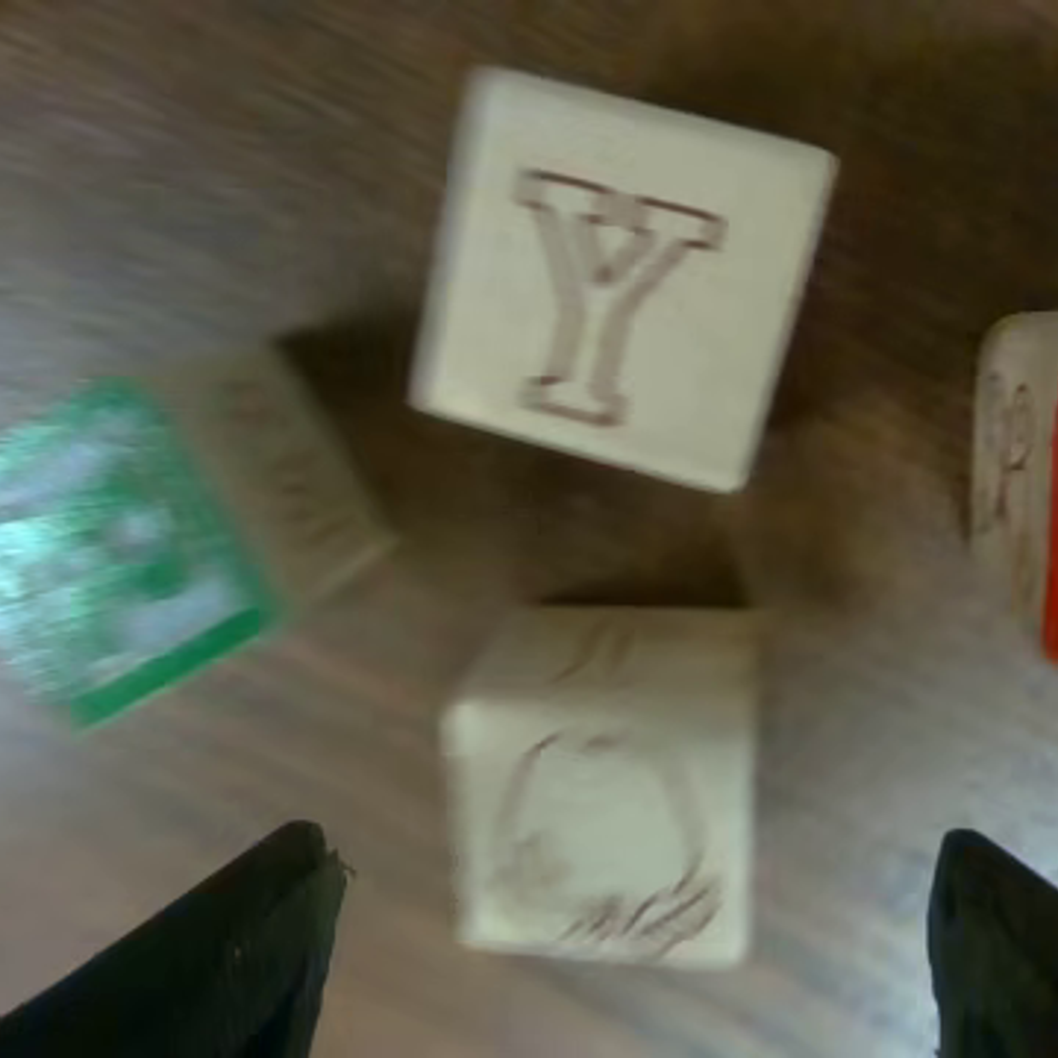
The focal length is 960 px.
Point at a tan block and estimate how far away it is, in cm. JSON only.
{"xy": [606, 709], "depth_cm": 9.4}
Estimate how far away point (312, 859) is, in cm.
8.9
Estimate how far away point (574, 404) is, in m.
0.085
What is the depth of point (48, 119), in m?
0.116
